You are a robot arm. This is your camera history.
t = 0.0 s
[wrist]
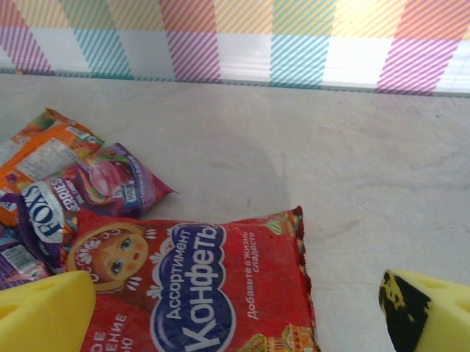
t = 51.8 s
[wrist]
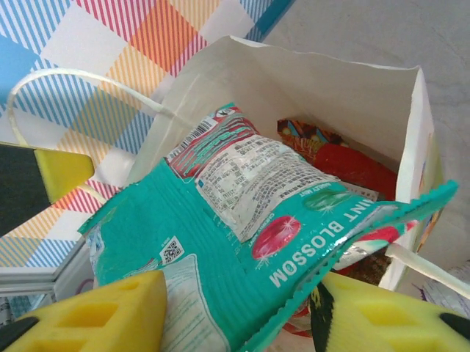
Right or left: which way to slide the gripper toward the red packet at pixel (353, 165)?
Right.
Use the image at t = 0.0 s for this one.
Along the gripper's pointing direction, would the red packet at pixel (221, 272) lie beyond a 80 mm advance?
Yes.
